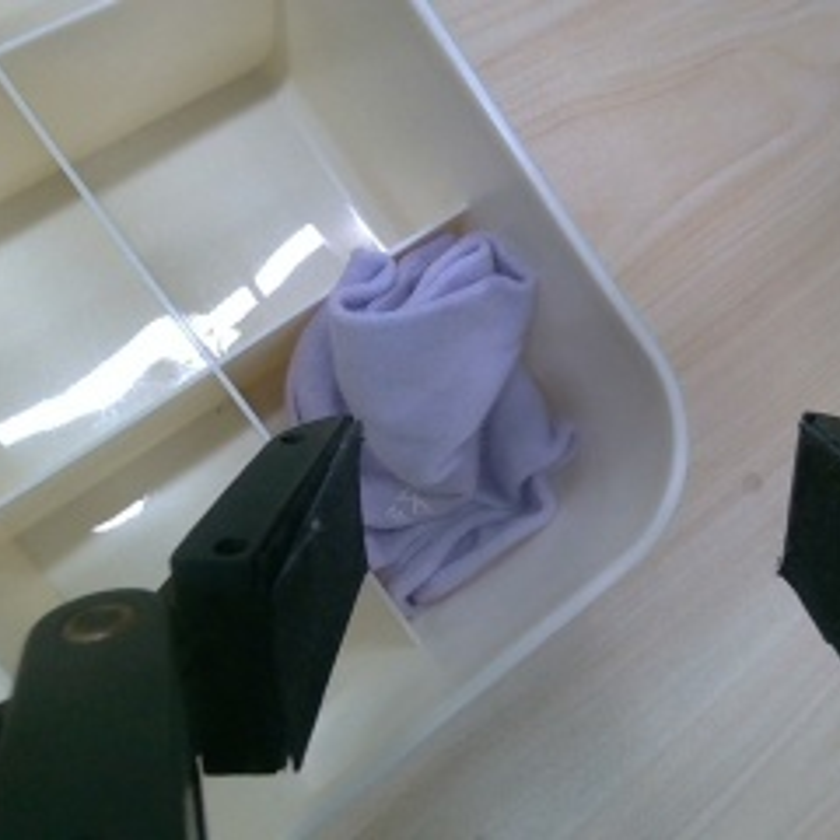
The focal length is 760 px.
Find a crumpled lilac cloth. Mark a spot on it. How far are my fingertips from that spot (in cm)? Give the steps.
Where the fingertips would meet: pixel (569, 470), depth ~ 11.4 cm
Crumpled lilac cloth: pixel (439, 411), depth ~ 14.2 cm
Ahead = object depth - fingertip depth = 14.2 - 11.4 = 2.8 cm
Right of the fingertips ~ -2.2 cm
Down from the fingertips ~ -0.9 cm
Distance = sqrt(ahead**2 + right**2 + down**2) = sqrt(2.8**2 + (-2.2)**2 + (-0.9)**2) = 3.7 cm
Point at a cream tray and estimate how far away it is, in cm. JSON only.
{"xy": [638, 376], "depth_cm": 13.1}
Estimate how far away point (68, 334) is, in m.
0.169
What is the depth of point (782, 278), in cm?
22.7
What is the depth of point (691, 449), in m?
0.216
